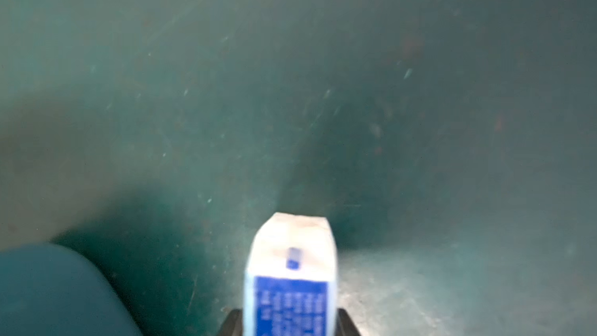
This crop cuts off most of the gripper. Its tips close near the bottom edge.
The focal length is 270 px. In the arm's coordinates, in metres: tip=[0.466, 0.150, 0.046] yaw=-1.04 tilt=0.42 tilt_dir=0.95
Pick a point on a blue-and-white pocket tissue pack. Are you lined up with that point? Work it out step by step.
Blue-and-white pocket tissue pack: pixel (290, 269)
Where the gripper would land: (276, 331)
Gap right in the image: about 0.007 m
Gap up in the image: about 0.028 m
Image right, in the arm's axes = (cos(yaw), sin(yaw)) = (cos(-1.04), sin(-1.04)) = (0.506, -0.862)
Image up, in the arm's axes = (-sin(yaw), cos(yaw)) = (0.862, 0.506)
Move = gap right * image right + gap up * image up = 0.007 * (0.506, -0.862) + 0.028 * (0.862, 0.506) = (0.028, 0.008) m
Goal = tip + move = (0.466, 0.150) + (0.028, 0.008) = (0.494, 0.158) m
Length of the move = sqrt(0.028^2 + 0.008^2) = 0.029 m
Lined up (within 0.02 m)? 0.029 >= 0.02, so no
